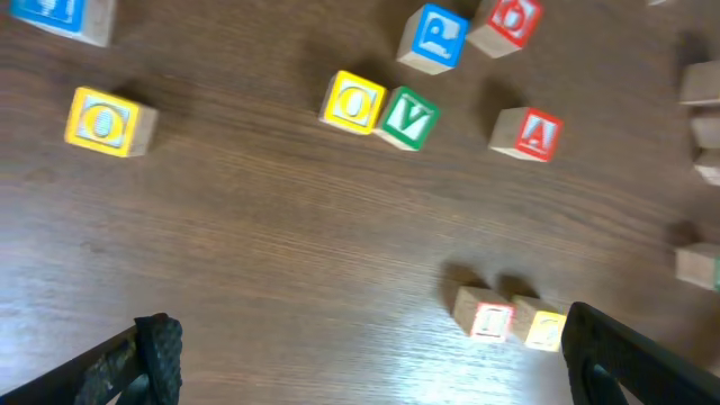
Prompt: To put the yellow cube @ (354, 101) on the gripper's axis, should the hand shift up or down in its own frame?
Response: Up

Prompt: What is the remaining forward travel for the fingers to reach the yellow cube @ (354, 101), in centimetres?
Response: 15.3 centimetres

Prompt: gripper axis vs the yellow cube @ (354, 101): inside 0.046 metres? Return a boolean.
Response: True

